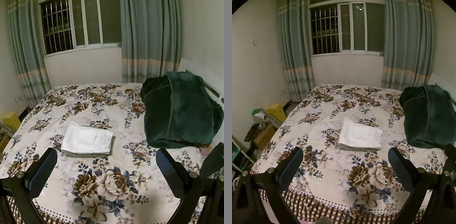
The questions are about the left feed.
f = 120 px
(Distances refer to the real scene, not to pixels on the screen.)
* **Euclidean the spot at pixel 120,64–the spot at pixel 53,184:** 1.78 m
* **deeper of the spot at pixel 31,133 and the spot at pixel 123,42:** the spot at pixel 123,42
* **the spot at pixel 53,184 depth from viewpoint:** 0.58 m
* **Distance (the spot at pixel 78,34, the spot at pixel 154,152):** 2.06 m
